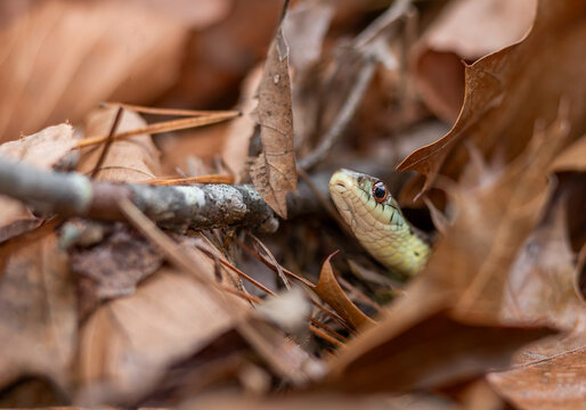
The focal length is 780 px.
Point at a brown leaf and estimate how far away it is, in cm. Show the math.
Location: (423, 346)
Edge pixels: (330, 362), (546, 330)
Span in the image = sqrt((546 - 330)^2 + (362 - 330)^2) = 218 px
True span: about 4.6 cm
Depth = focal length * true span / span in the image = 780 * 4.6 / 218 = 16.5 cm
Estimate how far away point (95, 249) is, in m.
0.18
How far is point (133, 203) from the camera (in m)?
0.18
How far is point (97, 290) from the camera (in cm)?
17.3
